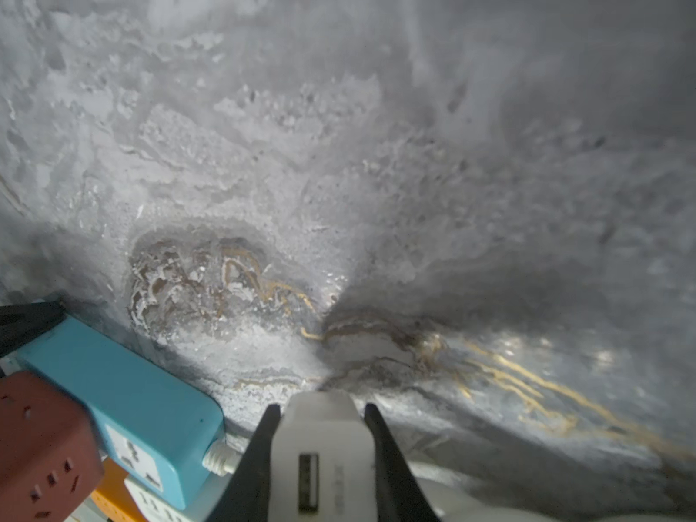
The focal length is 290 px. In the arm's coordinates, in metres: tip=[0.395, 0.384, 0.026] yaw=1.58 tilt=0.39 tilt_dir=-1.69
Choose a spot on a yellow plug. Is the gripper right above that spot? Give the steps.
Yellow plug: pixel (112, 499)
Where the gripper would land: (345, 384)
Error right in the image ≈ -0.178 m
Error up in the image ≈ -0.163 m
Image right, in the arm's axes = (cos(yaw), sin(yaw)) = (cos(1.58), sin(1.58)) = (-0.009, 1.000)
Image up, in the arm's axes = (-sin(yaw), cos(yaw)) = (-1.000, -0.009)
Move = error right × image right + error up × image up = -0.178 × (-0.009, 1.000) + (-0.163) × (-1.000, -0.009) = (0.165, -0.177) m
New position = tip + move = (0.395, 0.384) + (0.165, -0.177) = (0.560, 0.207) m
Distance to move = √(0.165² + (-0.177)²) = 0.242 m
Lined up (within 0.02 m)? 0.242 ≥ 0.02, so no
